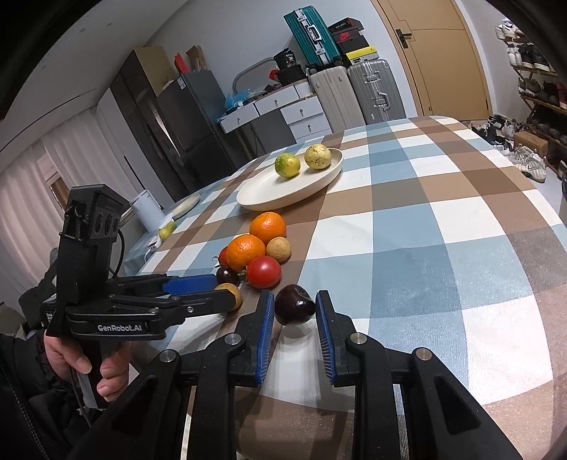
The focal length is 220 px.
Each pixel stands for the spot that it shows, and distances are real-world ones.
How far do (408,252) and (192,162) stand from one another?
281.3cm

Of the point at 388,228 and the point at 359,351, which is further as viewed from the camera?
the point at 388,228

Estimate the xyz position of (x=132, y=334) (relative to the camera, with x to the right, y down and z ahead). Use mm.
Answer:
(-106, 58, 105)

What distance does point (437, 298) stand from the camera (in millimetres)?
126

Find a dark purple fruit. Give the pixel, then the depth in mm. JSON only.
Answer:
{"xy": [295, 305], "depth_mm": 121}

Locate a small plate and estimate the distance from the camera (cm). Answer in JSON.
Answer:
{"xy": [186, 207], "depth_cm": 97.4}

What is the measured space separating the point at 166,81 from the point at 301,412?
10.683 ft

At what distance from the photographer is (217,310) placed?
16.4cm

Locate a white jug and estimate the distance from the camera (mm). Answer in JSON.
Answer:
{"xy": [147, 209], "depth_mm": 1049}

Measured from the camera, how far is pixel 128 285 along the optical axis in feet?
0.519

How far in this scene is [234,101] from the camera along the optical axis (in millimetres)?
1912

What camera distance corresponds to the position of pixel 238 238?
219 mm

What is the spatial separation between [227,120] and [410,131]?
2.018m

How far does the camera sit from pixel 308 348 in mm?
143

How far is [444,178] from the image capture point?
0.724ft

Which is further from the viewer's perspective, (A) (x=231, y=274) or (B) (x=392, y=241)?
(A) (x=231, y=274)

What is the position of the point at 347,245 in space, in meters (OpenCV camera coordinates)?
(0.052, 0.000, 0.208)

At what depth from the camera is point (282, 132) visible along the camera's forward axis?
91.46 inches

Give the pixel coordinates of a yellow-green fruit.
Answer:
(167,232)

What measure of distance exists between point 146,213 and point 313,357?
4.233 ft

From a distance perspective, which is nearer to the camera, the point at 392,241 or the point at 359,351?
the point at 359,351
